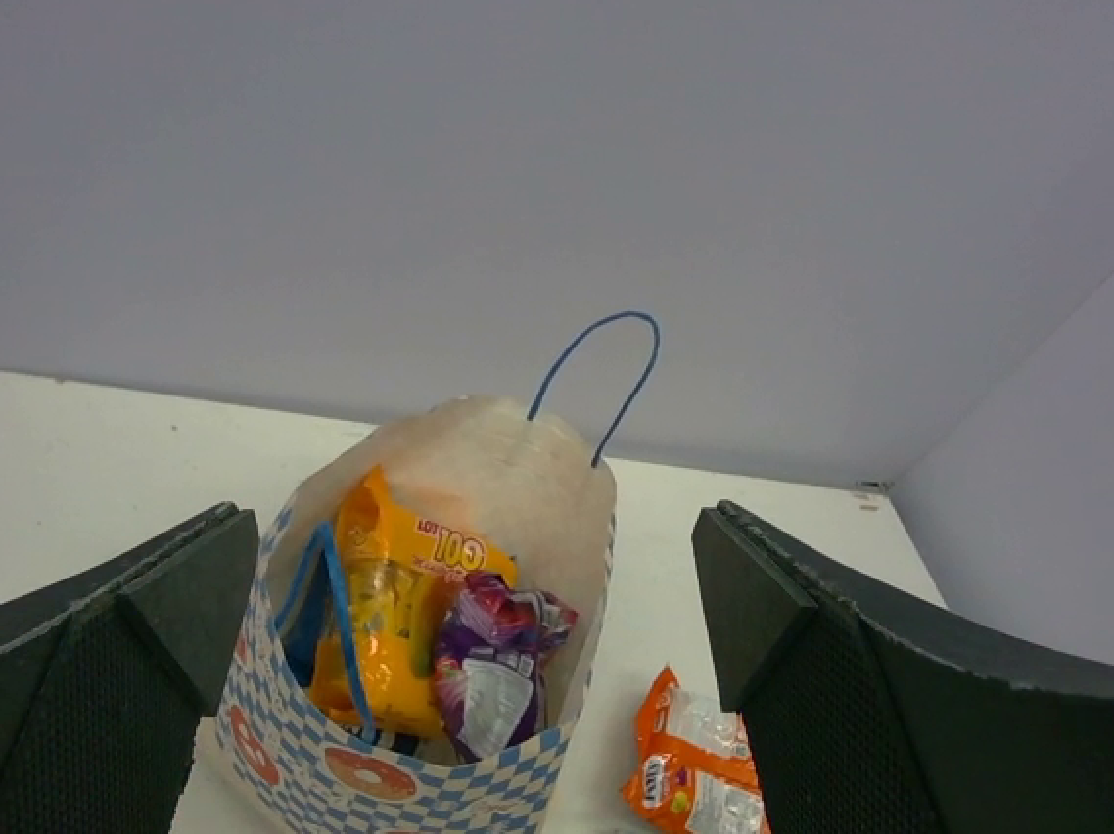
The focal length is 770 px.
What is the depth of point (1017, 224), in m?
0.754
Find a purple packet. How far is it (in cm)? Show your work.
Location: (500, 633)
Opposite edges: (434, 653), (543, 686)
Apparent span = √((543 − 434)² + (686 − 653)²) = 114 px
Real span ≈ 7.6 cm
Depth = focal length × real span ÷ apparent span = 770 × 7.6 ÷ 114 = 51.3 cm
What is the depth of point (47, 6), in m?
0.512
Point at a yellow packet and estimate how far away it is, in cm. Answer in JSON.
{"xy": [408, 562], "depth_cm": 52.5}
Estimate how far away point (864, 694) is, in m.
0.069
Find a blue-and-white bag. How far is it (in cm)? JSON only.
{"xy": [394, 823], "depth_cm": 38.1}
